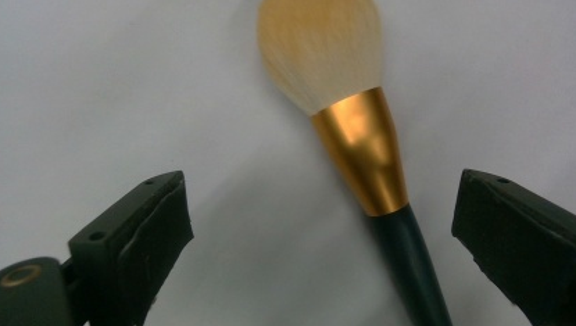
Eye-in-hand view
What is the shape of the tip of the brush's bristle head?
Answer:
The tip of the bristle head is rounded, like a dome.
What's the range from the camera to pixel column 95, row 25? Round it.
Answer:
About 13 cm.
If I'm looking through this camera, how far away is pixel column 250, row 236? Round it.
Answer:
The camera is 13 cm from pixel column 250, row 236.
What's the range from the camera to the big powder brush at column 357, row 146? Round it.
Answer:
Depth: 11 cm.
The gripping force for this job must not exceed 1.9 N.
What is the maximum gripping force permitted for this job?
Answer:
The maximum gripping force permitted is 1.9 N.
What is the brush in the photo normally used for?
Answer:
It is normally used for applying powder or similar cosmetics to the face.
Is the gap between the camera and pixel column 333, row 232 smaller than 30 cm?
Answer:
yes
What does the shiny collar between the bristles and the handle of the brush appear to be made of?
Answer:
The collar appears to be made of metal.
